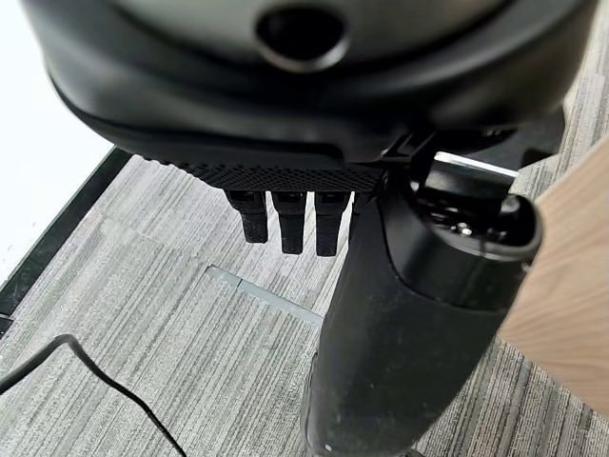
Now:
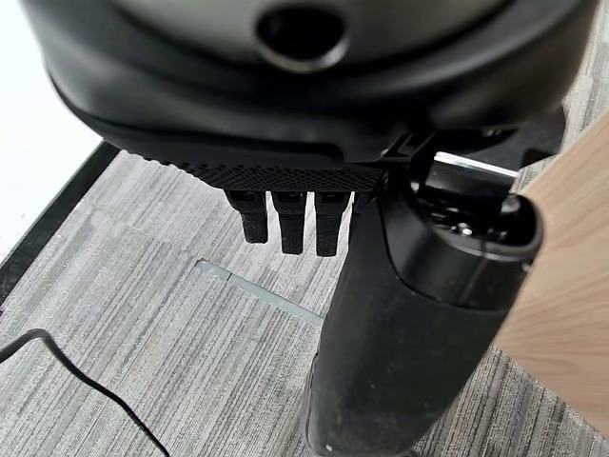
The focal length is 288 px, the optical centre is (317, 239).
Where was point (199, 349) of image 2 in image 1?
[210, 357]
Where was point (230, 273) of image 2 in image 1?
[241, 279]
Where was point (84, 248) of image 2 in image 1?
[94, 255]
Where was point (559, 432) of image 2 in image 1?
[587, 441]
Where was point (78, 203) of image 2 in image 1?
[88, 211]
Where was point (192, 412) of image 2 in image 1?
[204, 422]
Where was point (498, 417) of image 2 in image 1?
[522, 426]
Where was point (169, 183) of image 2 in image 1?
[179, 190]
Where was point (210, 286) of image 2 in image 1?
[221, 292]
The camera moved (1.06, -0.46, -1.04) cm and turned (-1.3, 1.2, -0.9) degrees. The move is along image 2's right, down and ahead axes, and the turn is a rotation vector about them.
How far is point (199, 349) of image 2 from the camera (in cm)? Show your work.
Match in image 1: (210, 357)
Lens distortion: small
Corrected for the turn = (210, 357) rotated by (1.3, -1.2, 0.9) degrees = (202, 349)
Parallax in x = 202 - 199 = 3 px, too small to triangulate
Depth ≈ 54.6 cm
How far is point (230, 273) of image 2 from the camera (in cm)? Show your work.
Match in image 1: (241, 279)
Lens distortion: small
Corrected for the turn = (241, 279) rotated by (1.3, -1.2, 0.9) degrees = (234, 271)
Parallax in x = 234 - 230 = 4 px, too small to triangulate
Depth ≈ 59.5 cm
